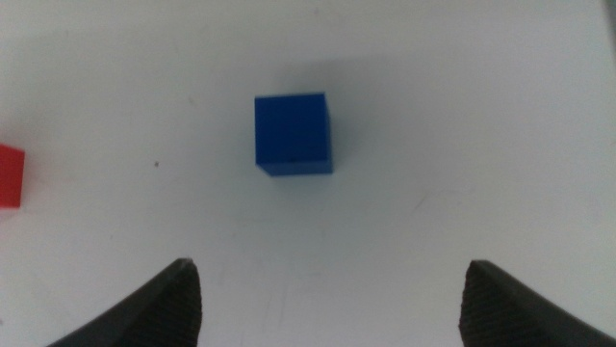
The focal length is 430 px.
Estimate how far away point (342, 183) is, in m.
0.339
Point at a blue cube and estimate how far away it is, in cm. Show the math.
Pixel: (292, 116)
Opposite edges: (290, 96), (295, 175)
Size in the image = √((295 - 290)² + (175 - 96)²) = 79 px
Real size ≈ 5.8 cm
Distance from the camera = focal length × real size / size in the image = 430 × 5.8 / 79 = 31.6 cm
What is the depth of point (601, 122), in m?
0.323
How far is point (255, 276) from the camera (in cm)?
33.3
